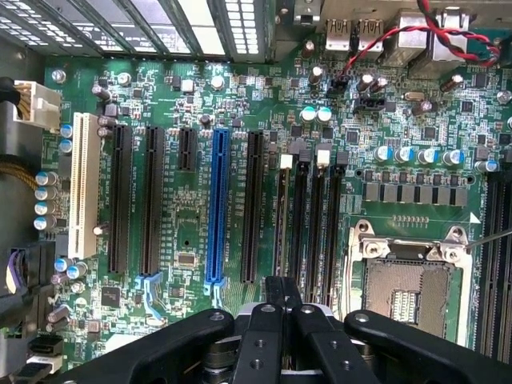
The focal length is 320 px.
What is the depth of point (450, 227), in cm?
18.8
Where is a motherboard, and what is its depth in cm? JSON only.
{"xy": [193, 232], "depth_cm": 19.6}
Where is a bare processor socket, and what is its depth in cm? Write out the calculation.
Position in the image: (408, 292)
Endpoints: (344, 273), (471, 286)
Apparent size = √((471 − 344)² + (286 − 273)²) = 128 px
Actual size ≈ 7.7 cm
Depth = focal length × actual size ÷ apparent size = 320 × 7.7 ÷ 128 = 19.2 cm
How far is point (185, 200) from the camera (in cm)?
19.5
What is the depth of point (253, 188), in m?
0.188
